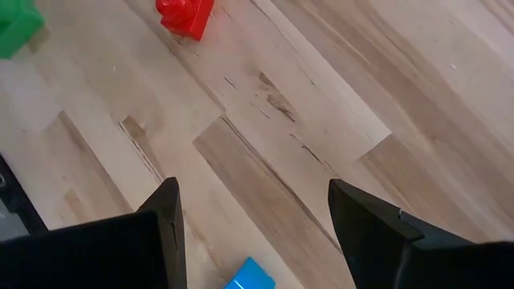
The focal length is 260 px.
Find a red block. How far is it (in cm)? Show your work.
Position in the image: (185, 13)
Edge pixels: (161, 20), (206, 20)
Size in pixels = 206 - 161 = 45 px
Actual size ≈ 3.7 cm
Distance from the camera = focal length · actual size / size in pixels = 260 · 3.7 / 45 = 21.4 cm
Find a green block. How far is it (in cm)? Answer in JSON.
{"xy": [22, 21], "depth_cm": 26.1}
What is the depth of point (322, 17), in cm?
21.1
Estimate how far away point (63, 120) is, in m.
0.266
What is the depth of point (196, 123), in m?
0.234
